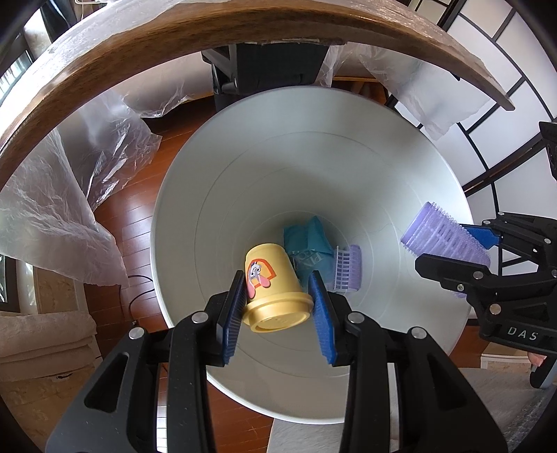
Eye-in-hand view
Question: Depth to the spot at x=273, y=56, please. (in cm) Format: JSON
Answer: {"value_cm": 12}

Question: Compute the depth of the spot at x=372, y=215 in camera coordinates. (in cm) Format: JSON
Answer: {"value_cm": 27}

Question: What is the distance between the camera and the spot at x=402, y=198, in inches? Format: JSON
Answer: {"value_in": 9}

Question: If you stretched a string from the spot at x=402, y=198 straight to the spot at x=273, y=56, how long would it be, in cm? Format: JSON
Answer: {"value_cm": 20}

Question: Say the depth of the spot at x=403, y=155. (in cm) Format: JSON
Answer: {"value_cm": 19}

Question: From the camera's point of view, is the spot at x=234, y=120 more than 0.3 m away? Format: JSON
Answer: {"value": false}

